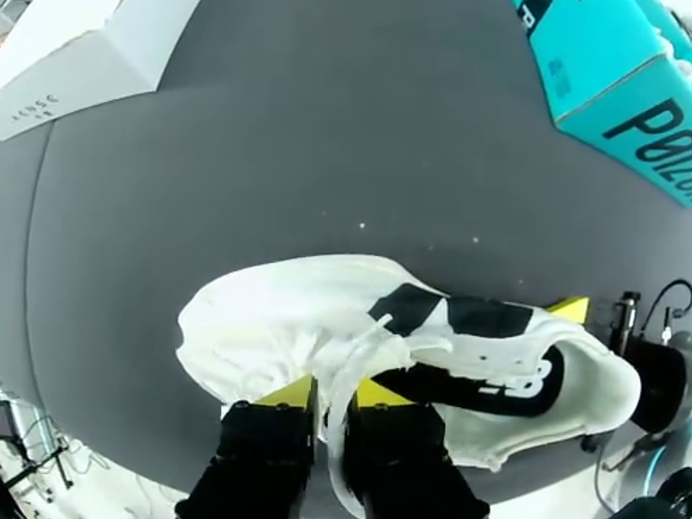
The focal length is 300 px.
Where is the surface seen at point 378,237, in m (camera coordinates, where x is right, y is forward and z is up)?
(0.023, 0.205, 0.016)

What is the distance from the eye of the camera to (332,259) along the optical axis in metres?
0.188

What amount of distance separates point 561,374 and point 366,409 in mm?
184

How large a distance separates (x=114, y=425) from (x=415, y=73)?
43.3 centimetres

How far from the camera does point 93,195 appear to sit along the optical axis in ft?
0.637

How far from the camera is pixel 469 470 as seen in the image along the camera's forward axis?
0.204 metres

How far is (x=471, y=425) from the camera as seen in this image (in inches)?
6.34

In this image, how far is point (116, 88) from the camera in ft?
0.594

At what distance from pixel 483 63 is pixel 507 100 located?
0.043m

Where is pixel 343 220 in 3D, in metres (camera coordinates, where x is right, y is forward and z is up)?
(-0.001, 0.204, 0.027)

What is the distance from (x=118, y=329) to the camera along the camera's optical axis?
0.193 metres

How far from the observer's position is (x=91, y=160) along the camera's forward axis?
0.639 ft

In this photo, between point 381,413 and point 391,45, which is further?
point 391,45

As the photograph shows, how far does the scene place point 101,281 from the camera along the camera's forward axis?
7.61 inches

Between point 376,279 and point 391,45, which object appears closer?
point 376,279

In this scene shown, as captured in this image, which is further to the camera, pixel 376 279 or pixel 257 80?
pixel 257 80

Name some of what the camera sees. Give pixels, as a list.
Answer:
- thin tongue [336, 363]

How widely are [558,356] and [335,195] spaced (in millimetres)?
207
